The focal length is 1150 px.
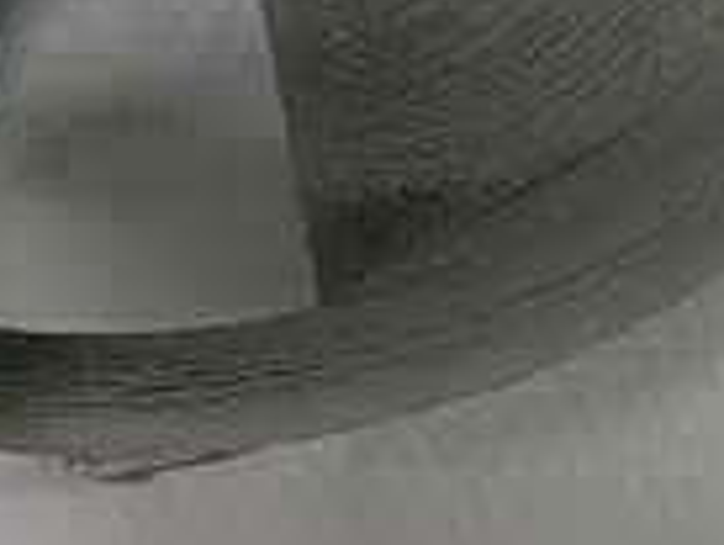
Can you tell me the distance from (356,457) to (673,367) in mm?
54

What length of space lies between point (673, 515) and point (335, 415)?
0.226 ft

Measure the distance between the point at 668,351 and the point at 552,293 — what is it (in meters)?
0.054

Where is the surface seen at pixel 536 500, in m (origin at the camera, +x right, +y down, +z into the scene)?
(0.029, 0.037, 0.183)

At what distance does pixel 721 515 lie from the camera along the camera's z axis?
179mm

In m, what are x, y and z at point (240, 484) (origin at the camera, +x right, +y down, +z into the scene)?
(-0.020, 0.035, 0.189)

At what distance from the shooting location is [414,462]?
0.611ft

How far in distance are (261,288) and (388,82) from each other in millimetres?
38

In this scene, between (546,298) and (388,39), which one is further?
(388,39)

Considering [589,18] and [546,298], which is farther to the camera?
[589,18]

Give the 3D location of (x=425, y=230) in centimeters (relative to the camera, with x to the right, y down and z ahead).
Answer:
(1.0, -0.6, 17.8)

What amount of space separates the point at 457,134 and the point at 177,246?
0.049m

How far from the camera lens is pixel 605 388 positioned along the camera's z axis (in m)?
0.185

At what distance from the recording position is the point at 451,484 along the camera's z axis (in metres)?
0.185

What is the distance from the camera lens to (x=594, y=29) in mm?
179

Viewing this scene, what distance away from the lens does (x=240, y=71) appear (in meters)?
0.193

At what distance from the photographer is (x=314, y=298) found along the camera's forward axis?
0.185 metres

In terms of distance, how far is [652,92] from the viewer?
0.575 feet

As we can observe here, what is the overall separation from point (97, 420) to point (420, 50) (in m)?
0.078

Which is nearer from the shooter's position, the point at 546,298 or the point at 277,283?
the point at 546,298

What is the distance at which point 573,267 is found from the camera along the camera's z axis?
139 mm
